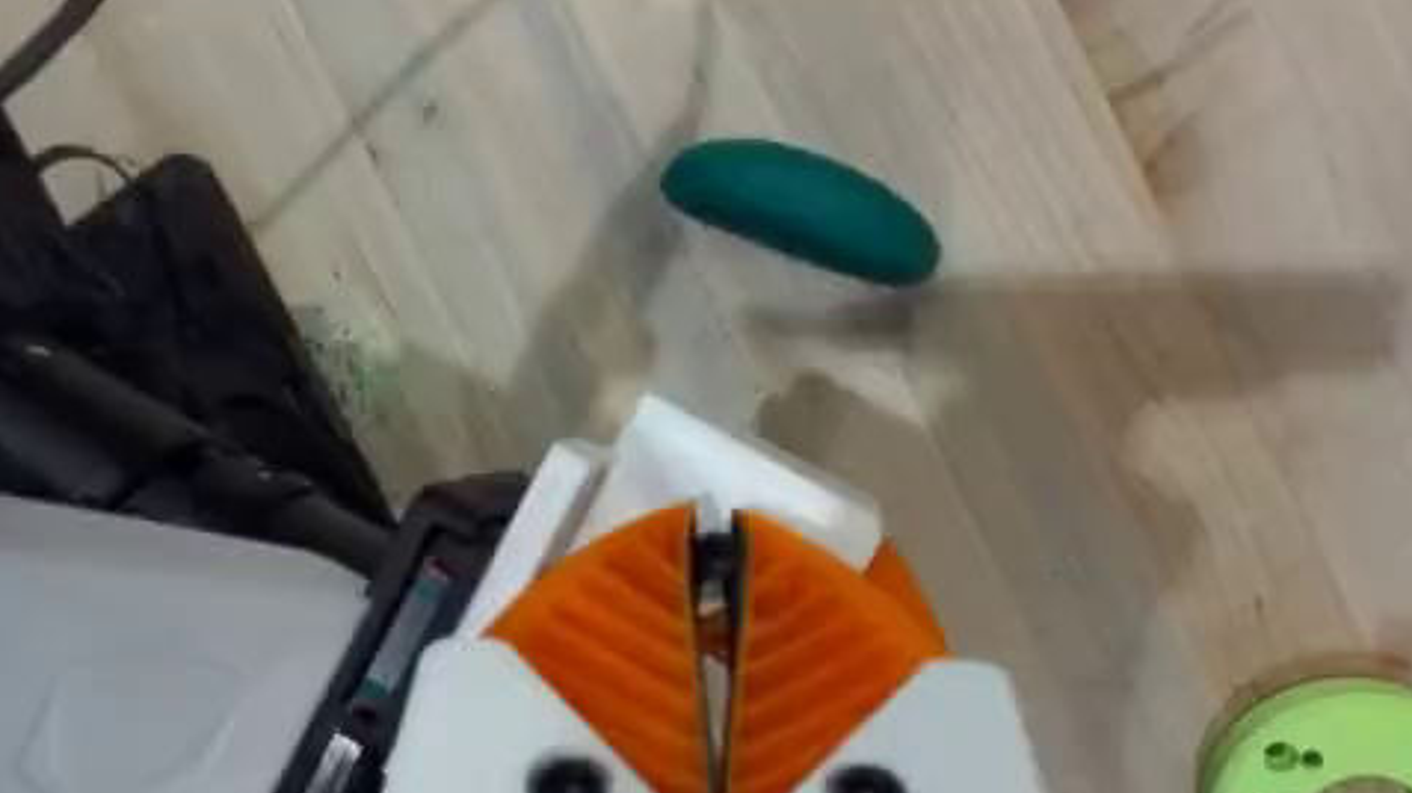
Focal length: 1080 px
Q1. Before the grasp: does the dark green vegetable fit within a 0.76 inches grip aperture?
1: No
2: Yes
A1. 1

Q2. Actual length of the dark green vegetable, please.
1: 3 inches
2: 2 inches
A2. 1

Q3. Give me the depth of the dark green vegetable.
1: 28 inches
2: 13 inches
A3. 2

